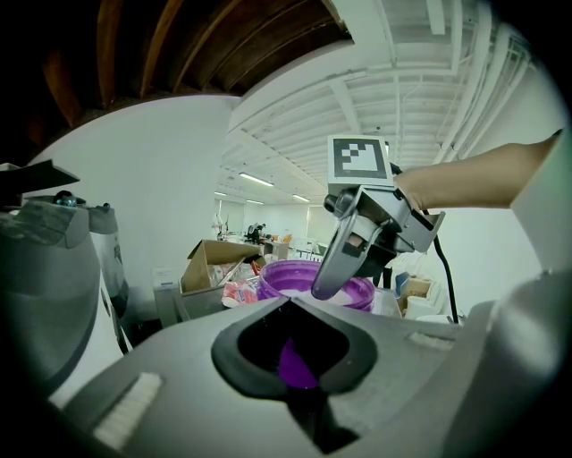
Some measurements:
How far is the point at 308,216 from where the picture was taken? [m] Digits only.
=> 5.077
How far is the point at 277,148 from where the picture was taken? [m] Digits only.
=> 2.414
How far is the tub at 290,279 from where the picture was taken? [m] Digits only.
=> 0.256
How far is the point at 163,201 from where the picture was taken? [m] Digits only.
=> 0.836
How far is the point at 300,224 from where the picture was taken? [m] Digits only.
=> 5.014
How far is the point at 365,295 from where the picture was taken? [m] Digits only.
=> 0.172
